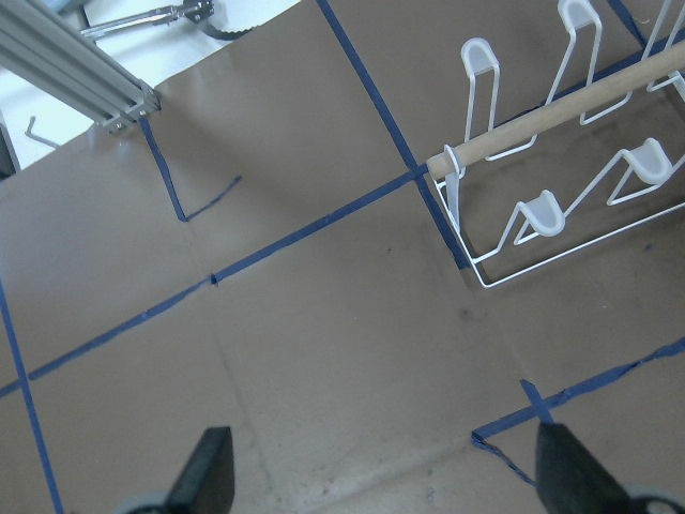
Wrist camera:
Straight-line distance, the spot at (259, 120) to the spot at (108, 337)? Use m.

About 0.286m.

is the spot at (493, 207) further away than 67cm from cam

no

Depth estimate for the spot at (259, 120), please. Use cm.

Estimated at 53.2cm.

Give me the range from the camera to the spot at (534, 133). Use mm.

It's 296mm away.

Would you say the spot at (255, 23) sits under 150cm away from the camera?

yes

